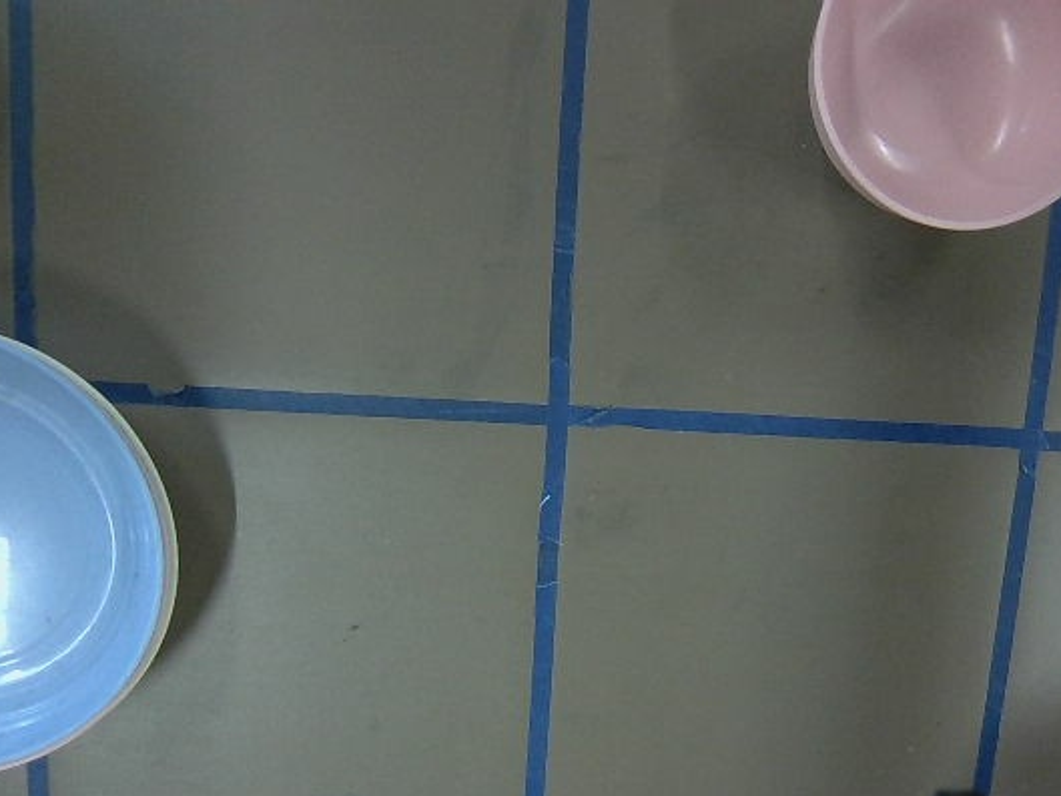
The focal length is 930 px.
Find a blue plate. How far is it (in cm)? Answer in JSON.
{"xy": [49, 512], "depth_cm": 43.3}
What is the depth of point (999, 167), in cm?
42.4
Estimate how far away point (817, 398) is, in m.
0.457
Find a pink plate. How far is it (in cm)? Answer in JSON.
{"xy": [961, 111], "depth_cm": 43.0}
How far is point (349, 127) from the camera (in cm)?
42.4
